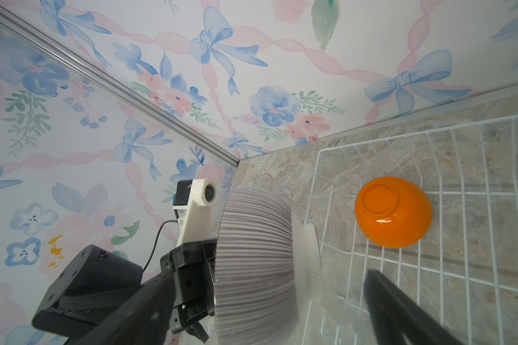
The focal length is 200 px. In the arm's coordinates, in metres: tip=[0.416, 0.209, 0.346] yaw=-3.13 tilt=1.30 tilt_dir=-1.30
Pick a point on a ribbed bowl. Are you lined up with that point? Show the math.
Ribbed bowl: pixel (256, 266)
Spot straight below the gripper: (295, 289)
Error right in the picture: about -0.009 m
Error up in the picture: about 0.008 m
Picture right, in the arm's axes = (cos(yaw), sin(yaw)) = (cos(-3.13), sin(-3.13)) = (-1.000, -0.012)
Picture up, in the arm's axes = (-sin(yaw), cos(yaw)) = (0.012, -1.000)
Move = error right * picture right + error up * picture up = -0.009 * (-1.000, -0.012) + 0.008 * (0.012, -1.000) = (0.009, -0.008) m
Goal = tip + move = (0.416, 0.209) + (0.009, -0.008) = (0.425, 0.201) m
Distance to move = sqrt(0.009^2 + (-0.008)^2) = 0.012 m
Lined up (within 0.02 m)? 0.012 < 0.02, so yes
